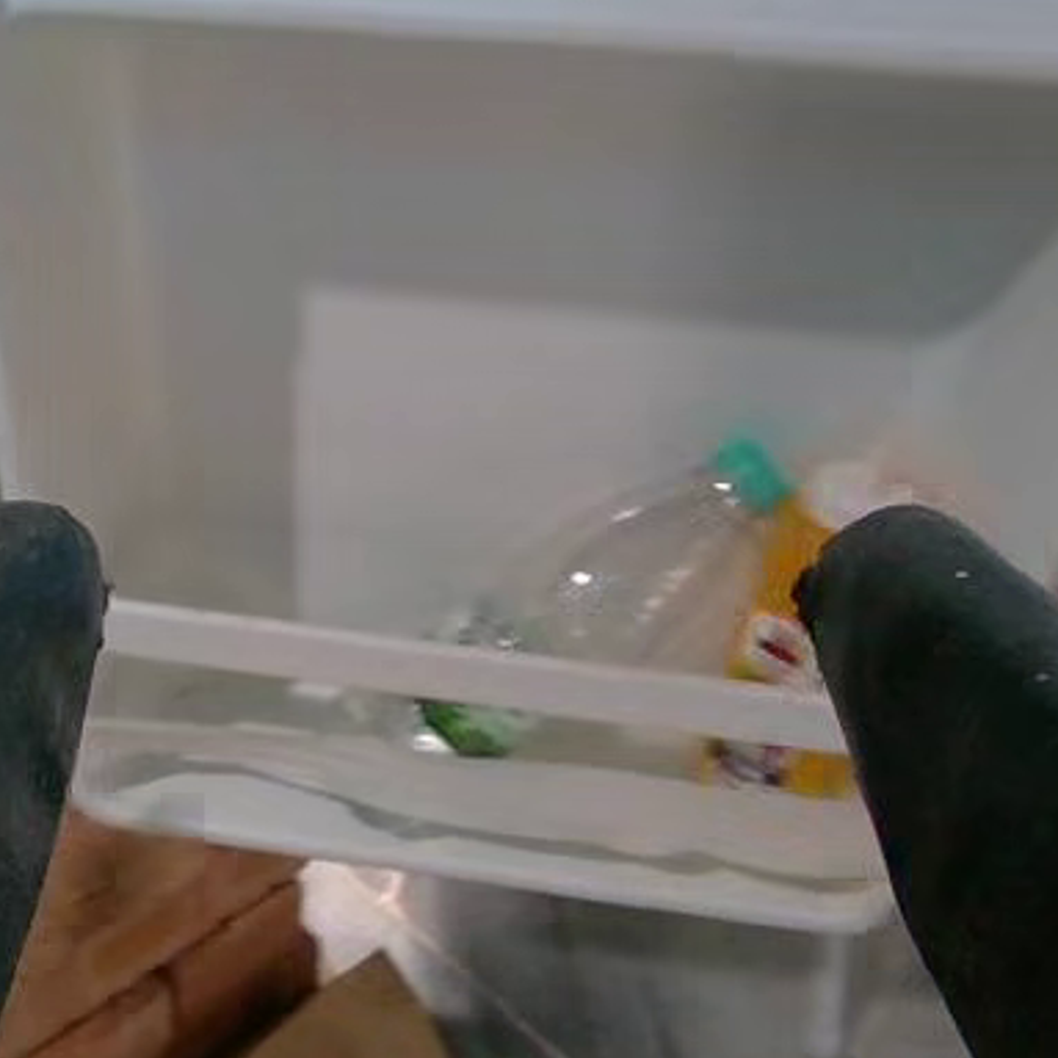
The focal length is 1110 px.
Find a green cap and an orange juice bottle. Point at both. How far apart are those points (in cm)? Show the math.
Green cap: pixel (747, 465), depth ≈ 38.5 cm
Orange juice bottle: pixel (772, 653), depth ≈ 39.1 cm
Offset in the image plane ≈ 6.7 cm
Depth offset = 39.1 - 38.5 = 0.6 cm
Distance = √(offset in the image plane² + depth offset²) = √(6.7² + 0.6²) = 6.7 cm
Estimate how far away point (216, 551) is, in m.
0.476
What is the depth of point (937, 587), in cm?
8.4
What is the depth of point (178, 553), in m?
0.475
